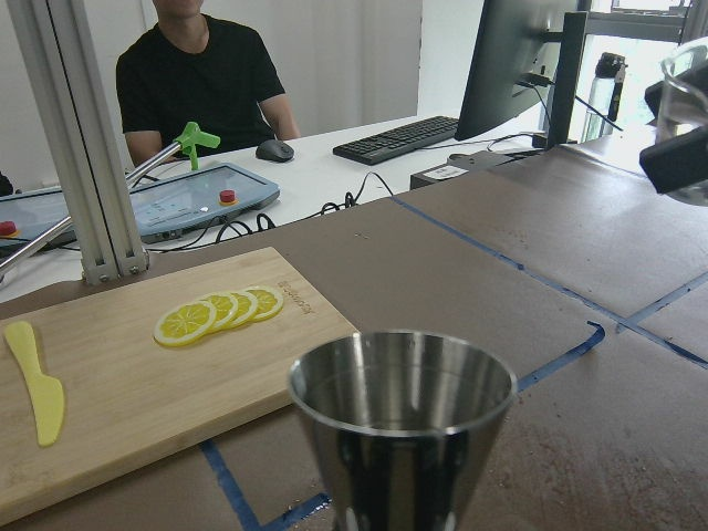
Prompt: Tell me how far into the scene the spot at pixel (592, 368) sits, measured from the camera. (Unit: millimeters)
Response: About 451 millimeters

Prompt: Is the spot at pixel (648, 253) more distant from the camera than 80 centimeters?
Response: No

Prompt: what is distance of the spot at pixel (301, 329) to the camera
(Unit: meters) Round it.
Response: About 0.48 meters

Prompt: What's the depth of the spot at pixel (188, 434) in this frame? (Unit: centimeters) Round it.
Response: About 38 centimeters

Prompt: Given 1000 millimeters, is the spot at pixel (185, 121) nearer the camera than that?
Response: No

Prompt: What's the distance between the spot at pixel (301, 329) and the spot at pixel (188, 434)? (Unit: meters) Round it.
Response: About 0.14 meters

